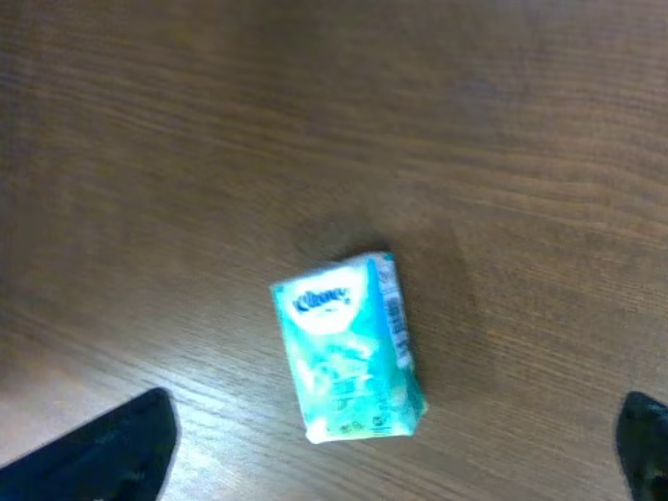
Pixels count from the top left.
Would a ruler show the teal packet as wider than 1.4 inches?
yes
